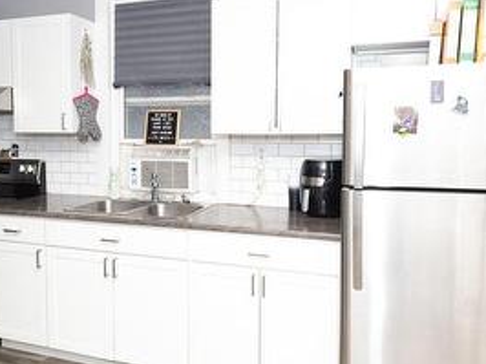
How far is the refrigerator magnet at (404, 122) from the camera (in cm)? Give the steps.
Edge pixels: (405, 105), (405, 136)
Real size ≈ 12.2 cm
Apparent size = 136 − 105 = 31 px
Focal length ≈ 490 px
Distance = focal length × real size / apparent size = 490 × 12.2 / 31 = 192.8 cm
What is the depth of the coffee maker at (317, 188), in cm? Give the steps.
Edge pixels: (320, 159), (320, 217)
Real size ≈ 31.3 cm
Apparent size = 217 − 159 = 58 px
Distance = focal length × real size / apparent size = 490 × 31.3 / 58 = 264.4 cm
